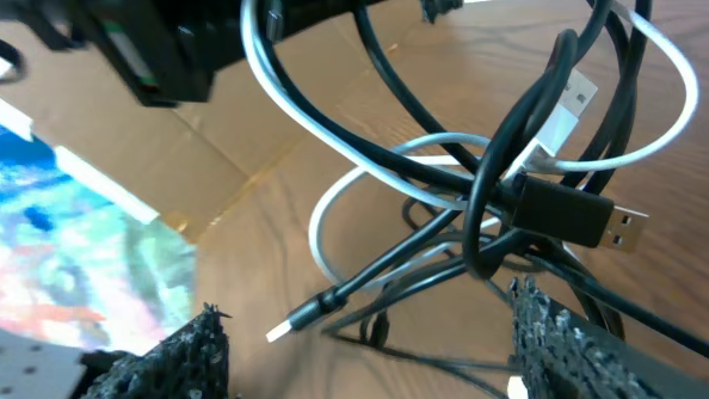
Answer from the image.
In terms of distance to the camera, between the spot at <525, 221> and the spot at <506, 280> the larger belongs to the spot at <506, 280>.
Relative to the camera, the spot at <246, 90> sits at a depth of 84.0 cm.
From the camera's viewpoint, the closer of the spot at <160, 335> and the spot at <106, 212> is the spot at <106, 212>.
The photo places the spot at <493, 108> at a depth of 50.2 cm.
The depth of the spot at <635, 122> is 34.7 cm.
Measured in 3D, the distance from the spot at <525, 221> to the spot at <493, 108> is 41.7 cm.
